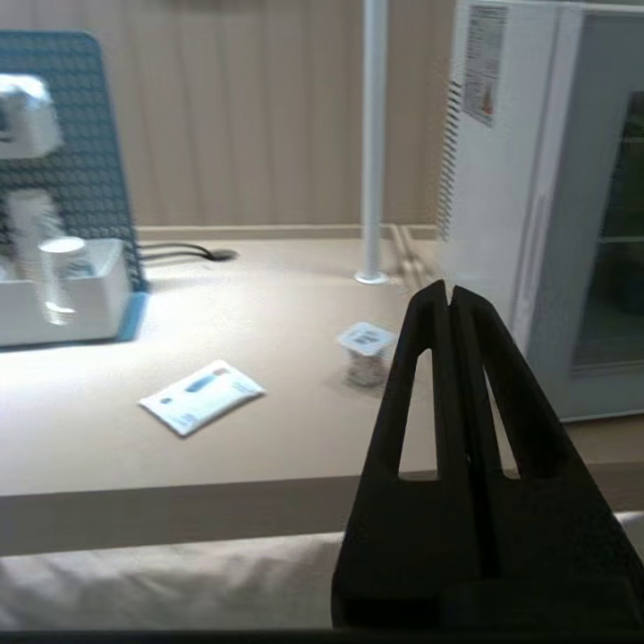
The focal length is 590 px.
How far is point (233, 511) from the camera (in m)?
0.64
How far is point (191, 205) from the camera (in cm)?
117.4
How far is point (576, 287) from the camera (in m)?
0.61
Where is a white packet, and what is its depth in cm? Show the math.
Position in the image: (193, 401)
Edge pixels: (161, 419), (244, 375)
Apparent span = √((244 - 161)² + (419 - 375)²) = 94 px
Actual span ≈ 11.7 cm
Depth = focal length · actual span / apparent span = 590 · 11.7 / 94 = 73.4 cm
